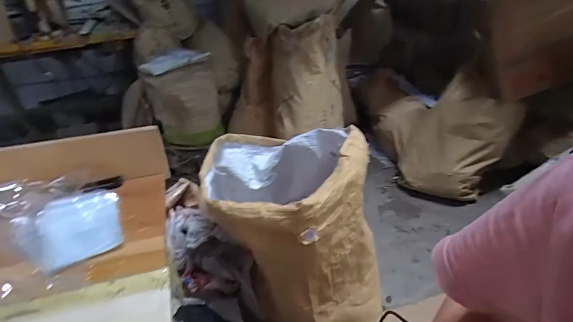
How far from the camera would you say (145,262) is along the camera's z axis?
41.5 centimetres

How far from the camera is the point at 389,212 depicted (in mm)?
1583

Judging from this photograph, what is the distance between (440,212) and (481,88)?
1.807 feet

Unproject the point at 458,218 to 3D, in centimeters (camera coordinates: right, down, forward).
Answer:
(74.0, 24.8, 151.5)

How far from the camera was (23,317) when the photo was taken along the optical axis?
348 millimetres

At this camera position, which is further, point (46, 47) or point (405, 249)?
point (46, 47)

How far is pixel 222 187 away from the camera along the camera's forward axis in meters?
0.767

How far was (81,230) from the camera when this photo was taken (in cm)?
43.4

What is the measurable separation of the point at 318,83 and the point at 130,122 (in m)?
1.123

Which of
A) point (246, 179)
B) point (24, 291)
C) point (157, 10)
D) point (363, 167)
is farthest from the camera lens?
point (157, 10)

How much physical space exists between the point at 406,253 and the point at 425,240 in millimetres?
122

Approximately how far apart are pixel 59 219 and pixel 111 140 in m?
0.130

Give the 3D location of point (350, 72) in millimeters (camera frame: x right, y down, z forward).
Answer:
(368, -511, 1995)

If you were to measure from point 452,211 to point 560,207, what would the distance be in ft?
4.842

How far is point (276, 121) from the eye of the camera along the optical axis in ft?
5.121

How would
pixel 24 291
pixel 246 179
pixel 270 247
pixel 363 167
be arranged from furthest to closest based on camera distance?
1. pixel 246 179
2. pixel 363 167
3. pixel 270 247
4. pixel 24 291

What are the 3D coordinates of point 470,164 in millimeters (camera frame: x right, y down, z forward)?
(778, 13, 1494)

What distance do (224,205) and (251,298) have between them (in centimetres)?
28.3

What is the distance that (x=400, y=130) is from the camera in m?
1.875

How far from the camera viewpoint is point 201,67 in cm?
175.5

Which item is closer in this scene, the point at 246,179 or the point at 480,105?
the point at 246,179

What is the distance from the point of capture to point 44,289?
14.70 inches

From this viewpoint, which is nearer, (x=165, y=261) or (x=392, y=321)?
(x=165, y=261)
